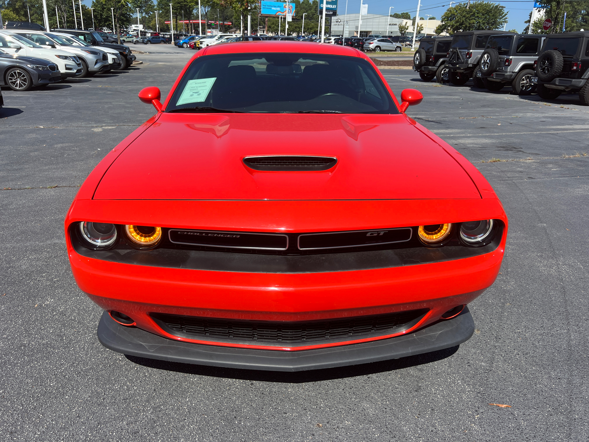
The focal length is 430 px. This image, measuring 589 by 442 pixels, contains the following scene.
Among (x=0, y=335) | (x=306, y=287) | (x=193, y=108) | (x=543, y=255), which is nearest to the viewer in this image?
(x=306, y=287)

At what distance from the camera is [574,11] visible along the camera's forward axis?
2386 inches

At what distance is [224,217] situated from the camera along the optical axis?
164cm

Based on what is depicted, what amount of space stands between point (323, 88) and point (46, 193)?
3.30 m

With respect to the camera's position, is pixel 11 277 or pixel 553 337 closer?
pixel 553 337

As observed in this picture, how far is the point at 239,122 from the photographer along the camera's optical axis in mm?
2592

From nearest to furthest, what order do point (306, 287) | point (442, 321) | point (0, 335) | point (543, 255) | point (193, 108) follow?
1. point (306, 287)
2. point (442, 321)
3. point (0, 335)
4. point (193, 108)
5. point (543, 255)

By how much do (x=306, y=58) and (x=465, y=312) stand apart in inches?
86.6

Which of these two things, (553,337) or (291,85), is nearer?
(553,337)

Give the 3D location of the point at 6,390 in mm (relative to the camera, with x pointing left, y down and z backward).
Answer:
(1328, 782, -1996)

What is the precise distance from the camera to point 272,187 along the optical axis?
1.77 metres

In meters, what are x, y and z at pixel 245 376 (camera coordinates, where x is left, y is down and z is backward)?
(0.24, 0.76, -2.10)

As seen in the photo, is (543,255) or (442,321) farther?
(543,255)

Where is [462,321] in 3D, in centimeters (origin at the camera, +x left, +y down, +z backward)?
(-79, 47, -204)

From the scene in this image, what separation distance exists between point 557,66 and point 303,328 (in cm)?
1347

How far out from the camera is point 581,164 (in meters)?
6.32

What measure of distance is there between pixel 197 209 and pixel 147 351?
67 cm

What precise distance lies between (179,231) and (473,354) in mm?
1669

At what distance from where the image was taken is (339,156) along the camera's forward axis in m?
2.06

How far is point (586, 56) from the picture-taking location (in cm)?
1170

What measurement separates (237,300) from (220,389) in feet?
2.08

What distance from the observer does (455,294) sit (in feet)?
5.90

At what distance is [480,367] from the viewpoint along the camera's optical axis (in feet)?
7.29
